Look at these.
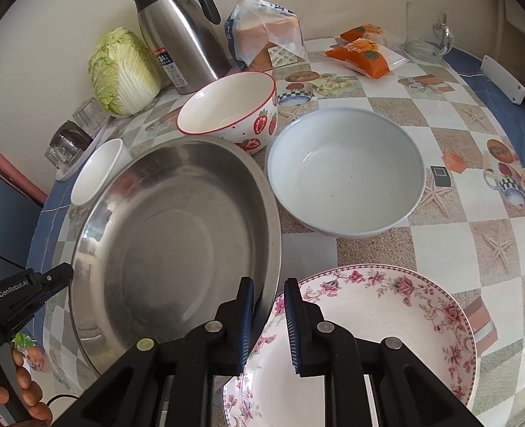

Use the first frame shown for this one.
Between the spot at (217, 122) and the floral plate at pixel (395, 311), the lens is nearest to the floral plate at pixel (395, 311).
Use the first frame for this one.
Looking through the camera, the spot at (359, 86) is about 259 mm away.
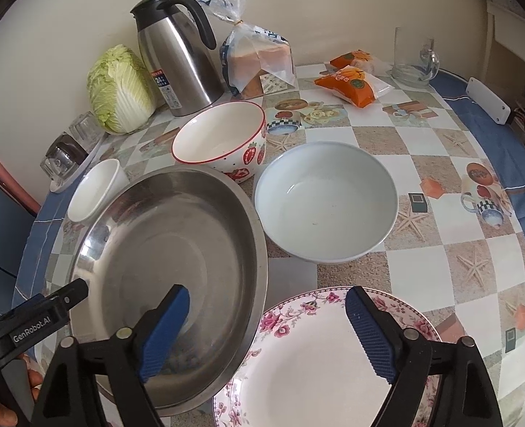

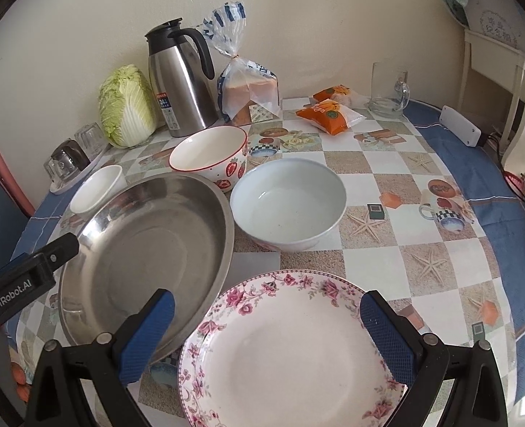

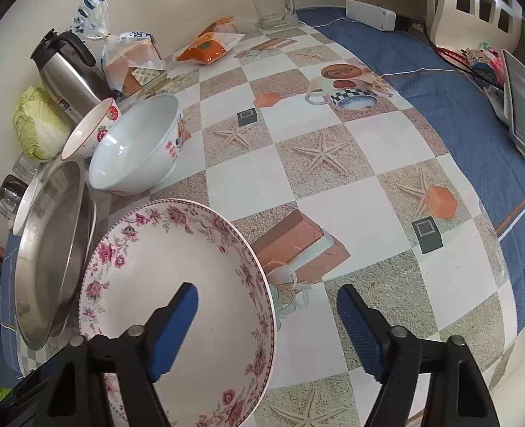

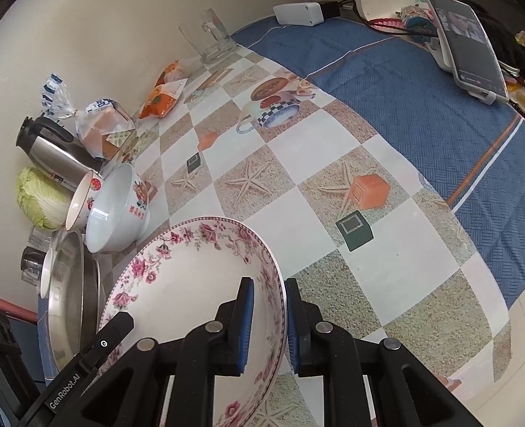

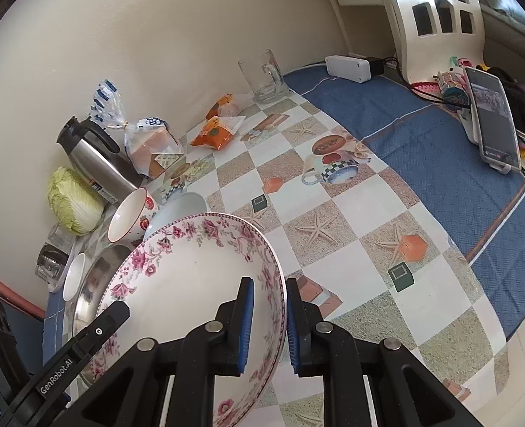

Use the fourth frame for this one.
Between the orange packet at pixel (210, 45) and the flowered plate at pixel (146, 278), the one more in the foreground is the flowered plate.
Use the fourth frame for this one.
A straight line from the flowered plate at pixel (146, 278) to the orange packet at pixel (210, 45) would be 352 mm long.
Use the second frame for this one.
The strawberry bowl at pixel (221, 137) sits 304 mm from the camera.
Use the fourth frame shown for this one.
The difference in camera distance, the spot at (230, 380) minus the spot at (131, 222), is -54 mm.
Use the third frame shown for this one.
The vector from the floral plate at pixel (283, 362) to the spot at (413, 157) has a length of 357 mm.
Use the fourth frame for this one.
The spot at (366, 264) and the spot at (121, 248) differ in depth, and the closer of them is the spot at (366, 264).
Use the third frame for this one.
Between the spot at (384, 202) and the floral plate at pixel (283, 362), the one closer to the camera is the floral plate at pixel (283, 362).
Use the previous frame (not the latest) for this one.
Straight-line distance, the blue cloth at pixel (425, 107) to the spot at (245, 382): 267 mm.
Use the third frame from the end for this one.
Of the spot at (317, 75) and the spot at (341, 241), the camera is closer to the spot at (341, 241).
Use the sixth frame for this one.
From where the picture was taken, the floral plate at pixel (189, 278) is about 177 mm away.
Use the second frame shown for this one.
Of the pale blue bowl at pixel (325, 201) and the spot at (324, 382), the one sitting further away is the pale blue bowl at pixel (325, 201).
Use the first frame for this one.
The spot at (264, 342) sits 141 mm from the camera.
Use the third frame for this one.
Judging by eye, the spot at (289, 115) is 455 mm from the camera.
